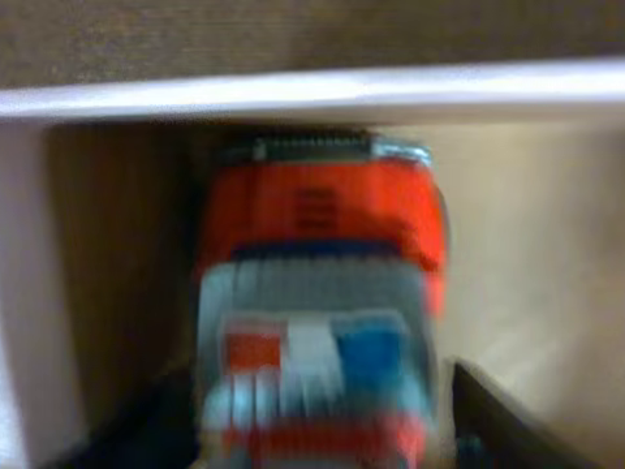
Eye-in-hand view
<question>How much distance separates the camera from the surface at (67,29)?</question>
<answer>about 5.8 inches</answer>
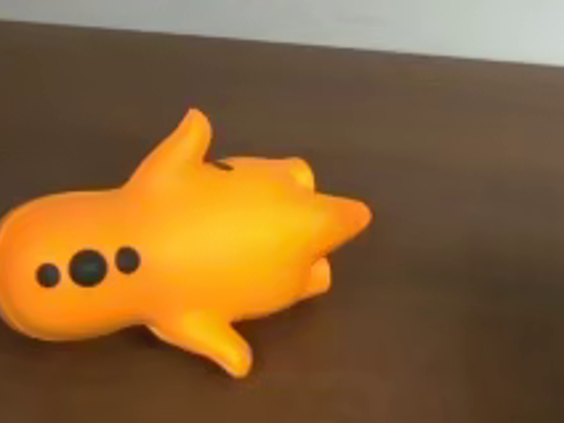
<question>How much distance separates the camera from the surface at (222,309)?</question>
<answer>about 13.4 inches</answer>
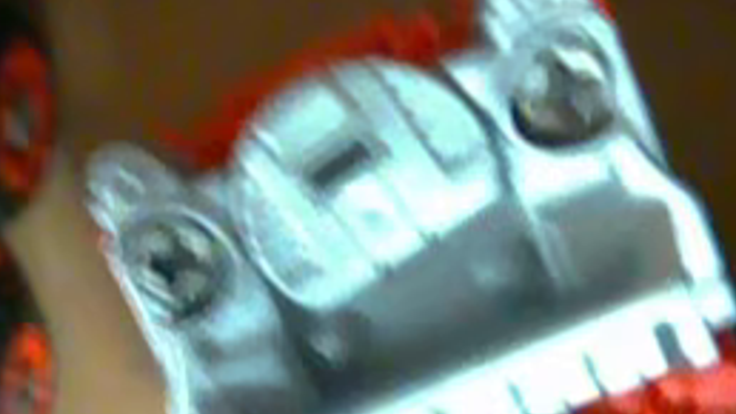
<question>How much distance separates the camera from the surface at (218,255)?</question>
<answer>about 3.9 inches</answer>
